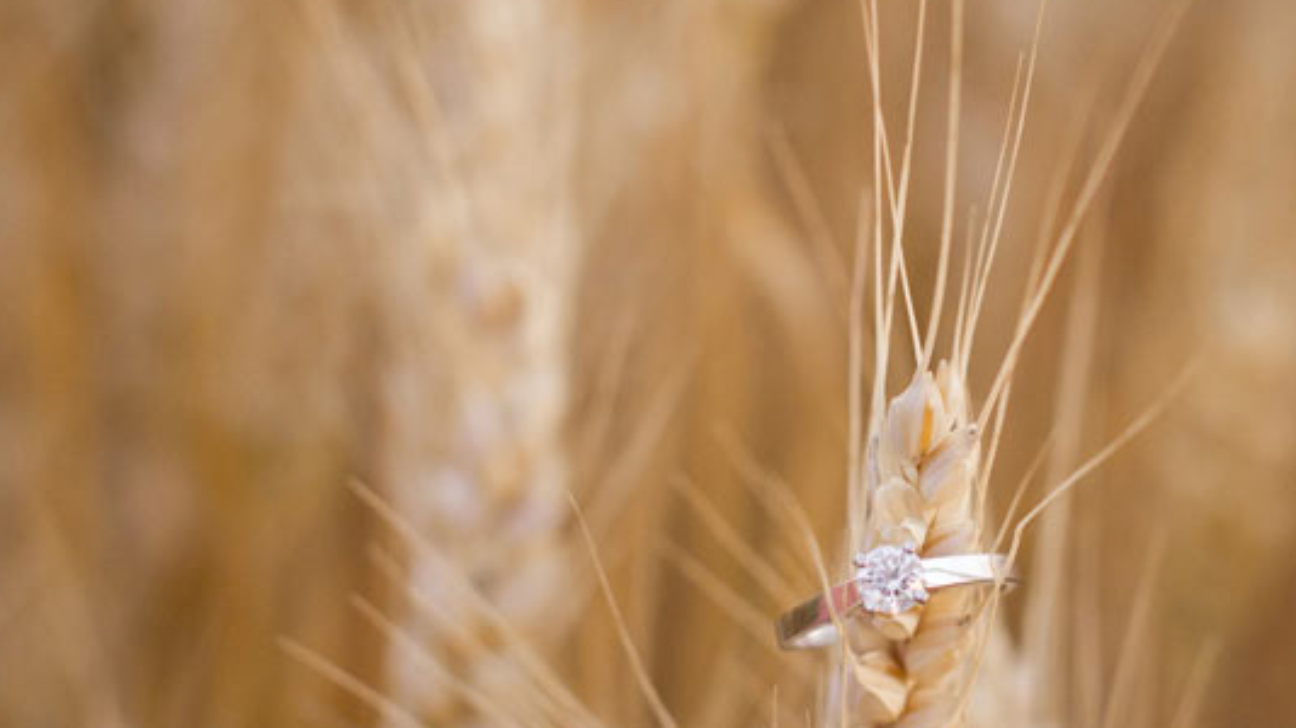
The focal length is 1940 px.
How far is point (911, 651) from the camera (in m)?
0.169
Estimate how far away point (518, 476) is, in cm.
21.4
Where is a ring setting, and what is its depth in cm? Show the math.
Position in the image: (887, 590)
Edges: (775, 627), (1003, 554)
Apparent span = √((1003 − 775)² + (627 − 554)²) = 239 px
True span ≈ 2.0 cm
Distance = focal length × true span / apparent span = 1940 × 2.0 / 239 = 16.2 cm
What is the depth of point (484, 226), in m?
0.213
